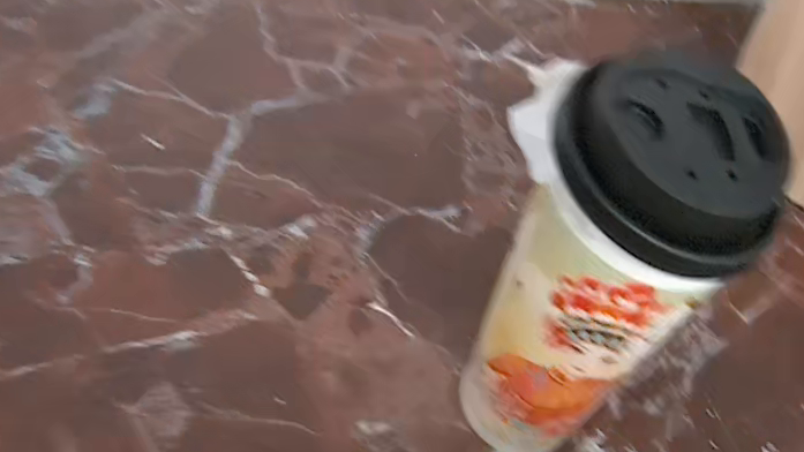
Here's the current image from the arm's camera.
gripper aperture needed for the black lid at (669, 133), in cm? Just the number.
7.8
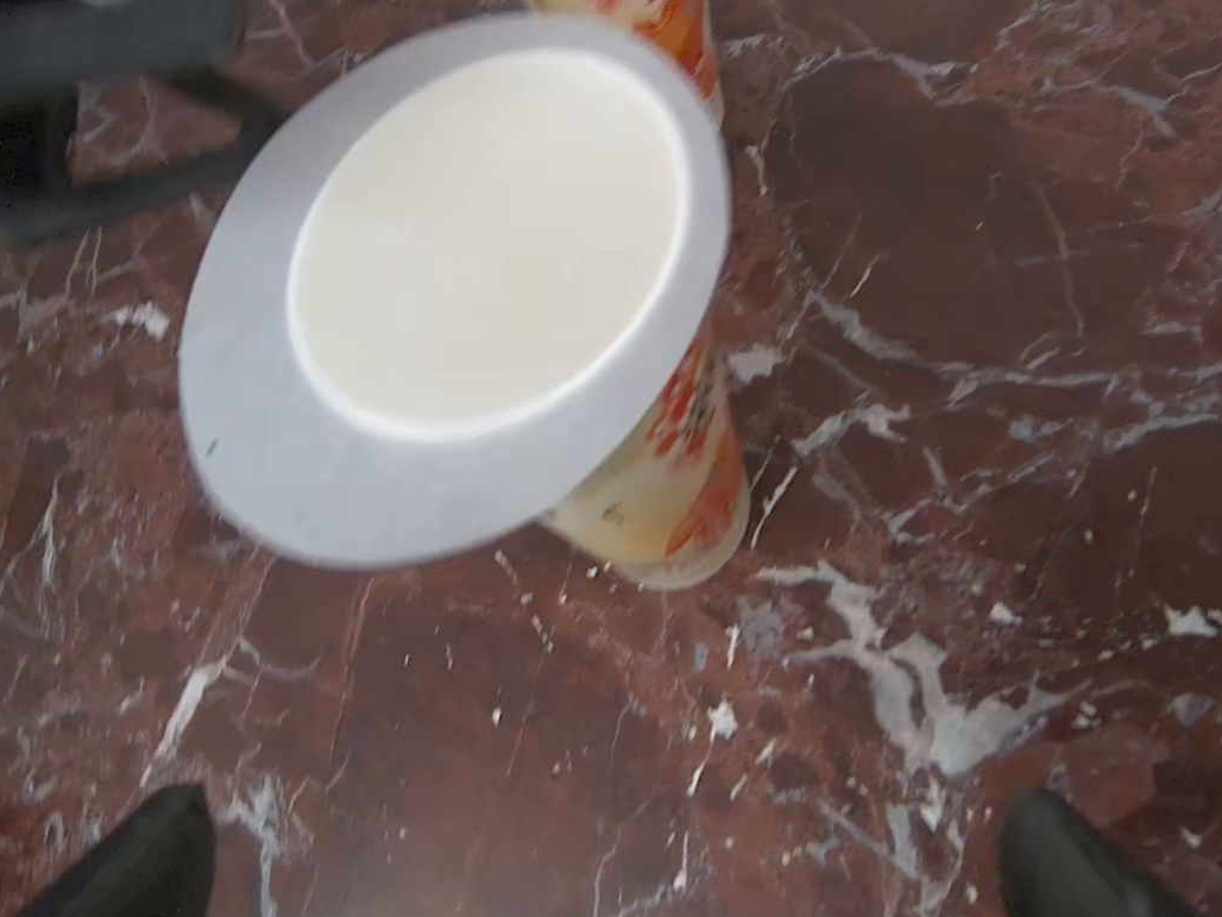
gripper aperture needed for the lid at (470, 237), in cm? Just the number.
12.0
